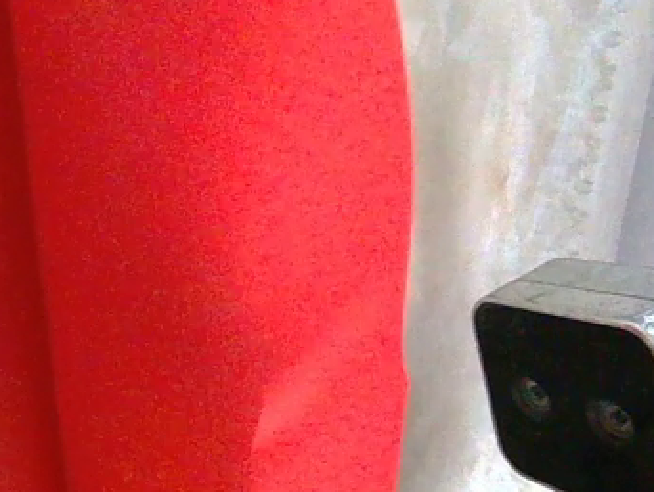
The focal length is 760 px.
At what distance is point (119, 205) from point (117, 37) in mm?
15

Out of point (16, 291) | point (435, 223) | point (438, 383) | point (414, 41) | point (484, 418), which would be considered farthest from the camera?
point (484, 418)

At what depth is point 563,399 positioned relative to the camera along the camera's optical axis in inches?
5.64

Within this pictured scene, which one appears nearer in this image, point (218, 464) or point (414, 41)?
point (218, 464)

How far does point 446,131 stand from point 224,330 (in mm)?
103

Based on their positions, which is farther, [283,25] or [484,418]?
[484,418]

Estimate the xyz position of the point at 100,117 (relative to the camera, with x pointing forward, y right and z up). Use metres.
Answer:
(0.070, -0.021, 0.012)

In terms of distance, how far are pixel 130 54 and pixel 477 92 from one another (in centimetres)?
12.9

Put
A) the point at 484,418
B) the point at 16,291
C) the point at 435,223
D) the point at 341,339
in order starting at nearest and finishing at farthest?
1. the point at 16,291
2. the point at 341,339
3. the point at 435,223
4. the point at 484,418

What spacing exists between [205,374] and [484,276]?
0.508ft

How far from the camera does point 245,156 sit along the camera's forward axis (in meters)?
0.081

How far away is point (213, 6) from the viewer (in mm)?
75

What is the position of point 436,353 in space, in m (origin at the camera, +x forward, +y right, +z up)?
(0.191, 0.027, -0.027)

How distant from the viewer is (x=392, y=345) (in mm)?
106

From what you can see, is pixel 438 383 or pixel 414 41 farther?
pixel 438 383

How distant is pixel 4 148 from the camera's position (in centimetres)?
6.3

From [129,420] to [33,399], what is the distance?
0.038 feet

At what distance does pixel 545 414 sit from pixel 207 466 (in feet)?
0.286

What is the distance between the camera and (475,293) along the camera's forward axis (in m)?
0.215

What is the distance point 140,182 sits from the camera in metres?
0.073

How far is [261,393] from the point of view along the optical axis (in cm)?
8.5

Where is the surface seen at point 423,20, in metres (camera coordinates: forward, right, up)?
(0.147, 0.018, 0.042)

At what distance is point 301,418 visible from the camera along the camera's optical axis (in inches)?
3.60
